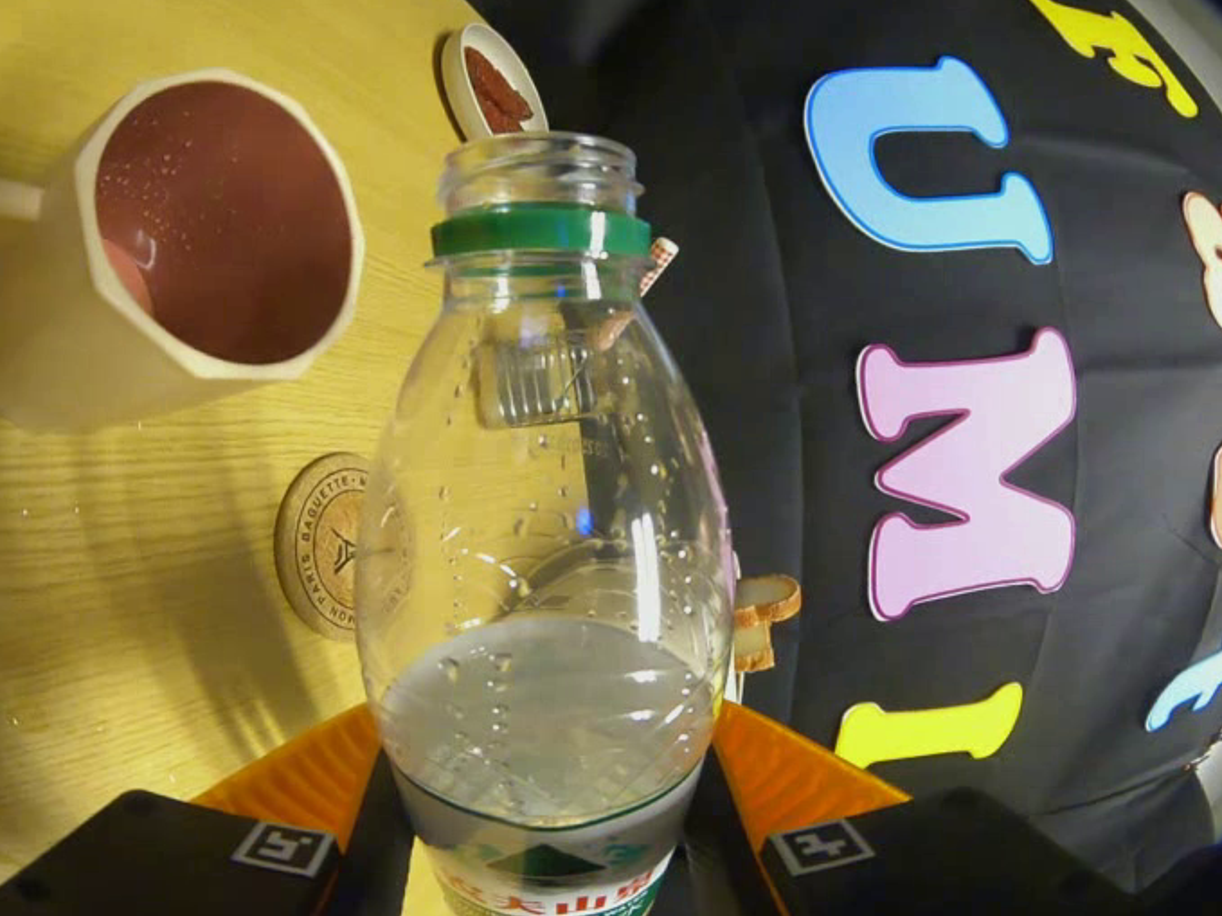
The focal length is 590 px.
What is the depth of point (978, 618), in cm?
54.8
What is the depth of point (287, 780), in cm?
8.8
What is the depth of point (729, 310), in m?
0.628
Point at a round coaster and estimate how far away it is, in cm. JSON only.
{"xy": [323, 542], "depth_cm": 24.1}
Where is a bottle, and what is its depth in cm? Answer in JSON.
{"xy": [546, 537], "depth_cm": 7.9}
